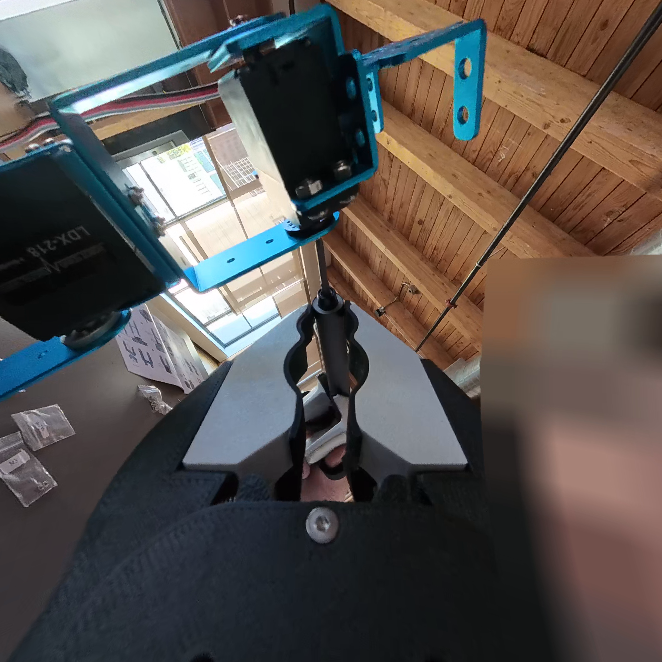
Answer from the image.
How far apart, point to point, are the blue bracket assembly @ (250,250) and the black screwdriver @ (331,343)?
A: 6.5 centimetres
B: 3.0 centimetres
A
At what distance from the camera does the blue bracket assembly @ (250,250) appear?
A: 4.7 centimetres
B: 11.2 centimetres
C: 7.3 centimetres
D: 17.1 centimetres
B
If I'm looking through this camera, how far away is the round blue disc @ (330,225)?
A: 5.5 centimetres
B: 2.8 centimetres
C: 22.1 centimetres
D: 11.0 centimetres
D
Please determine how far apart the dark table @ (89,483) and the round blue disc @ (330,225) are.
A: 24.7 centimetres
B: 9.8 centimetres
C: 39.2 centimetres
D: 15.5 centimetres
C
Which is closest to the camera between the dark table @ (89,483) and the black screwdriver @ (331,343)?
A: the dark table
B: the black screwdriver
B
How far does the camera sit from the spot at (53,243)?
A: 7.9 centimetres
B: 15.7 centimetres
A
dist the spot at (53,243) to the spot at (17,26)?
A: 159.2 centimetres
B: 34.3 centimetres
C: 73.9 centimetres
D: 343.0 centimetres
D
